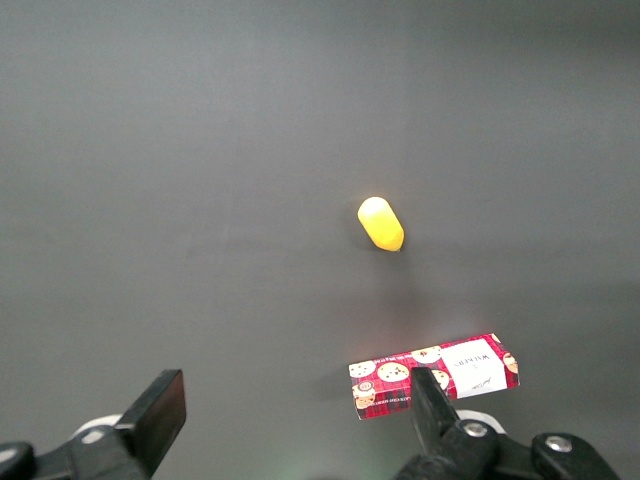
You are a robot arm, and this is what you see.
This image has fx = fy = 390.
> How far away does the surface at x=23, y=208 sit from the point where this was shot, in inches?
I'd say 22.6 inches.
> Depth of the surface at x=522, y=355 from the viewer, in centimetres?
Depth: 63.1 centimetres.
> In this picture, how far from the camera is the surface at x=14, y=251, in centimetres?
Its depth is about 58.5 centimetres.
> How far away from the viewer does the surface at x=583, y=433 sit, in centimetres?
I'd estimate 68.6 centimetres.
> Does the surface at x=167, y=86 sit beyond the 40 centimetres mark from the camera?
yes
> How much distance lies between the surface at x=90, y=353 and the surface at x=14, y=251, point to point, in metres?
Roughly 0.193 metres in a straight line.
